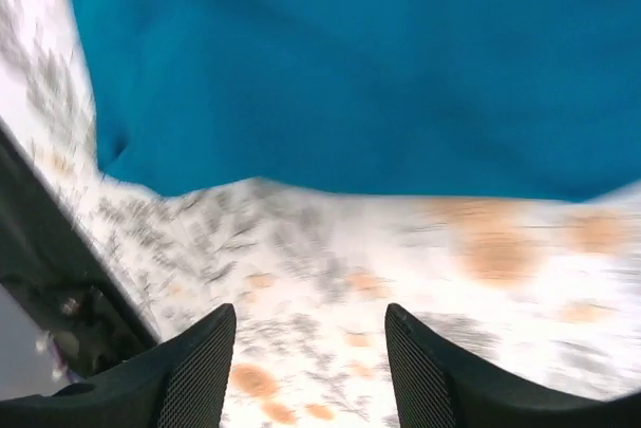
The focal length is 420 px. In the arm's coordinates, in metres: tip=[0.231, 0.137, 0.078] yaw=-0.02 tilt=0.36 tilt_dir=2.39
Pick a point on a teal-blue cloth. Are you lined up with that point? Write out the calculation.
Teal-blue cloth: pixel (398, 97)
Where the gripper would land: (347, 220)
Error right in the picture ~ 0.018 m
Error up in the picture ~ 0.059 m
Picture right, in the arm's axes = (cos(yaw), sin(yaw)) = (cos(-0.02), sin(-0.02)) = (1.000, -0.020)
Picture up, in the arm's axes = (-sin(yaw), cos(yaw)) = (0.020, 1.000)
Move = error right * picture right + error up * picture up = 0.018 * (1.000, -0.020) + 0.059 * (0.020, 1.000) = (0.019, 0.059) m
Target = tip + move = (0.231, 0.137) + (0.019, 0.059) = (0.250, 0.196) m
Distance to move = sqrt(0.019**2 + 0.059**2) = 0.062 m
Lined up (within 0.02 m)? 0.062 >= 0.02, so no
